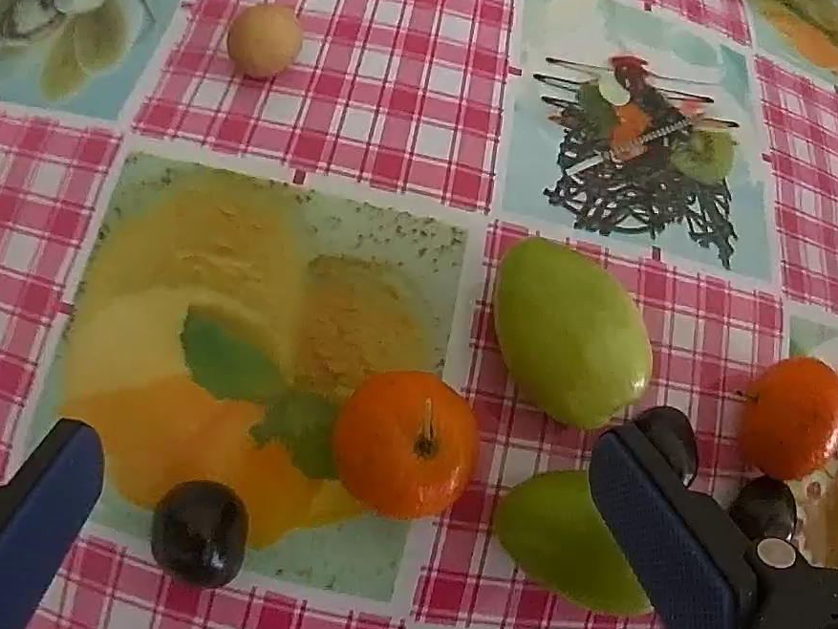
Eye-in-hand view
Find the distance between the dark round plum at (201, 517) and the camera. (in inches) 5.0 inches.
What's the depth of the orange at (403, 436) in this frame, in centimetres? The orange at (403, 436) sits about 13.1 centimetres away.
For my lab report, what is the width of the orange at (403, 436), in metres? Best guess: 0.035 metres.
